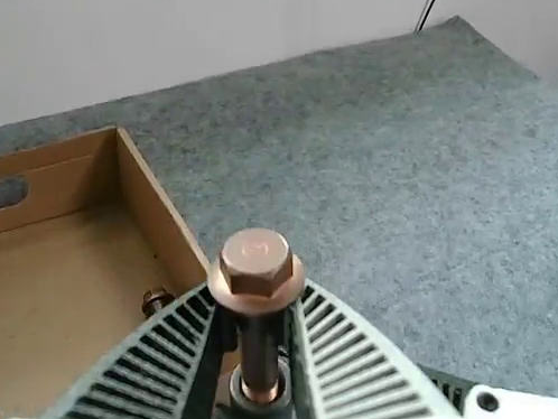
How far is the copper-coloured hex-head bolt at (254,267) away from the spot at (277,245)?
8 millimetres
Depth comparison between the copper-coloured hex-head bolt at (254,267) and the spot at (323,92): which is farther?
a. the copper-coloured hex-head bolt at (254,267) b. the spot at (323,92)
b
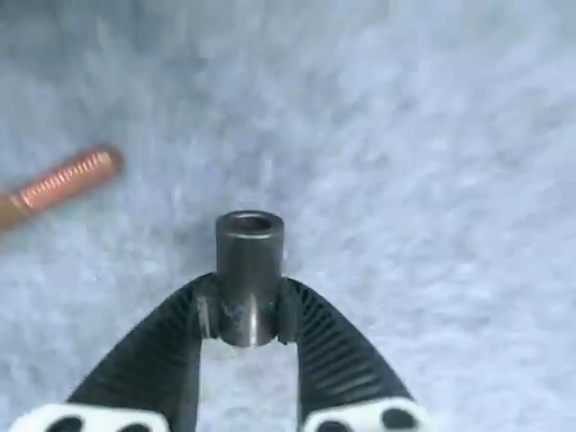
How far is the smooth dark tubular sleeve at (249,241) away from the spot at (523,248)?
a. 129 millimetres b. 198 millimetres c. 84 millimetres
c
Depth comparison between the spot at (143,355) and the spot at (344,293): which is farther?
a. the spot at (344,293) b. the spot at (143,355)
a
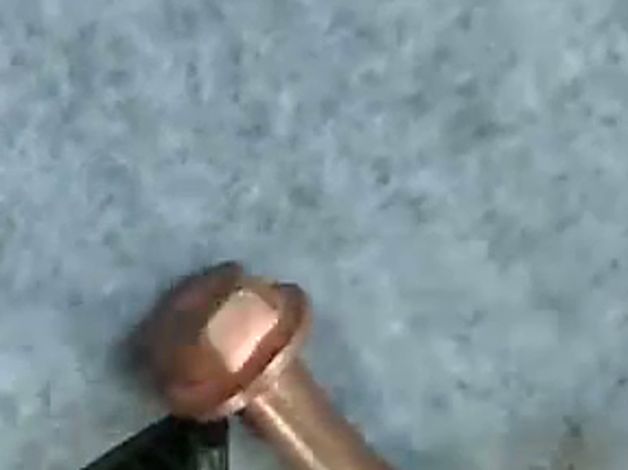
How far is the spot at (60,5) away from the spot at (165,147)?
18 millimetres
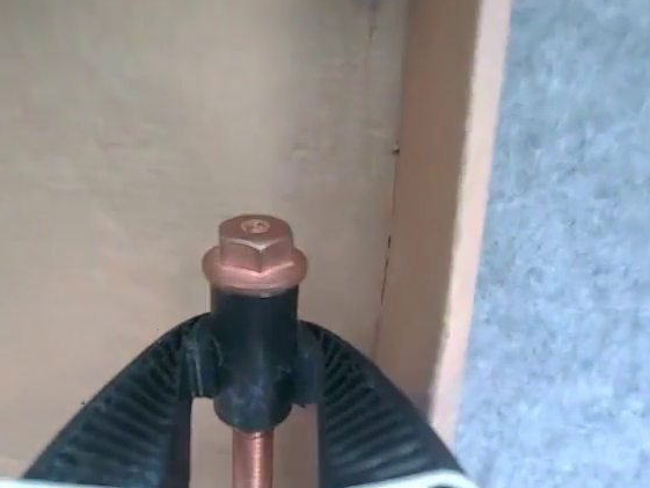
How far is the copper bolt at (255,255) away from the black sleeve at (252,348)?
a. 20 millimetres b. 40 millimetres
a
